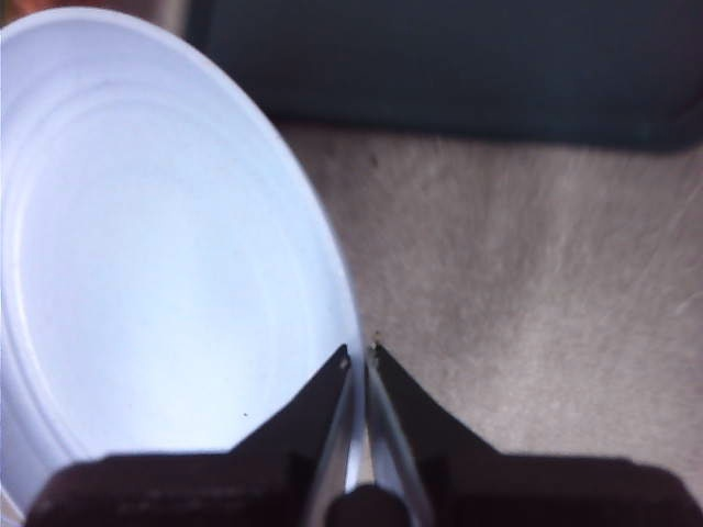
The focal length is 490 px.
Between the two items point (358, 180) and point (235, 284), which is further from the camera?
point (358, 180)

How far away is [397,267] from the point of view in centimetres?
23.8

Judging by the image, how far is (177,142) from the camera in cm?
15.4

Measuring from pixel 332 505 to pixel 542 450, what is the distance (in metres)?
0.171

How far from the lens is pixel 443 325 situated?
0.229 meters

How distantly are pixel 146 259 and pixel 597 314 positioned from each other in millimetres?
178

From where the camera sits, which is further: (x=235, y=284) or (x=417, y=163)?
(x=417, y=163)

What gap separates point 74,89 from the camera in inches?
6.27

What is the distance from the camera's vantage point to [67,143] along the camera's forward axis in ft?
0.557

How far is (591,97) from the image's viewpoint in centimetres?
20.8

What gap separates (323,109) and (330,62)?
0.079ft

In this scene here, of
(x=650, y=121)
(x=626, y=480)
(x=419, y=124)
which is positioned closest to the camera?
(x=626, y=480)

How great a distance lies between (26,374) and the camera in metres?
0.196

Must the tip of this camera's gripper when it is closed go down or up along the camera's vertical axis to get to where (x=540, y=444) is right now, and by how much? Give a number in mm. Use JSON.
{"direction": "down", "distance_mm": 48}

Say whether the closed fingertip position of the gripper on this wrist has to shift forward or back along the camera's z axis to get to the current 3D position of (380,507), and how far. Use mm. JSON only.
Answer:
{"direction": "back", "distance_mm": 56}

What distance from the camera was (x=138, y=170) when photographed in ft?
0.537

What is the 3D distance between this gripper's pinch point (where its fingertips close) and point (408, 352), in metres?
0.114

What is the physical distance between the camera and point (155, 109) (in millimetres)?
153

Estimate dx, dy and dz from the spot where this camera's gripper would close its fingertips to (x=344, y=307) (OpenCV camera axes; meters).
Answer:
(-0.005, -0.018, 0.003)

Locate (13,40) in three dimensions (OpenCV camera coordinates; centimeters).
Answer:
(-10.4, -6.7, 14.8)

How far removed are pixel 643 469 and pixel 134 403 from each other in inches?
6.81

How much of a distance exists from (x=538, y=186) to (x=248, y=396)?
0.489ft

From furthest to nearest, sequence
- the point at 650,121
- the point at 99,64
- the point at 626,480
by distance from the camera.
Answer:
the point at 650,121 → the point at 99,64 → the point at 626,480

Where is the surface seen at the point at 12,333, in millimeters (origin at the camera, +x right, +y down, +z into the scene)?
(-137, 28, 196)

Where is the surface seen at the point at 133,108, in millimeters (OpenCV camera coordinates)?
(-71, -48, 156)

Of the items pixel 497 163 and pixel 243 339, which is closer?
pixel 243 339

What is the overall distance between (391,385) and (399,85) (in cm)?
17.3
